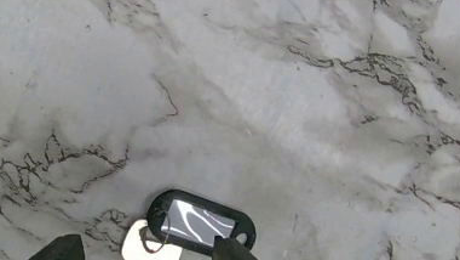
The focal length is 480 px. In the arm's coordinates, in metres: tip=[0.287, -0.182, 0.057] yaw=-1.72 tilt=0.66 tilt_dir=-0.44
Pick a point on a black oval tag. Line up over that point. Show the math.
Black oval tag: at (201, 223)
Going straight down, the gripper lands at: (128, 209)
Error right in the image ~ 0.029 m
Error up in the image ~ -0.008 m
Image right, in the arm's axes = (cos(yaw), sin(yaw)) = (cos(-1.72), sin(-1.72)) = (-0.149, -0.989)
Image up, in the arm's axes = (-sin(yaw), cos(yaw)) = (0.989, -0.149)
Move = error right * image right + error up * image up = 0.029 * (-0.149, -0.989) + (-0.008) * (0.989, -0.149) = (-0.012, -0.027) m
Goal = tip + move = (0.287, -0.182) + (-0.012, -0.027) = (0.275, -0.209) m
Distance to move = sqrt((-0.012)**2 + (-0.027)**2) = 0.030 m
Lined up to begin with (within 0.02 m)? 0.030 >= 0.02, so no
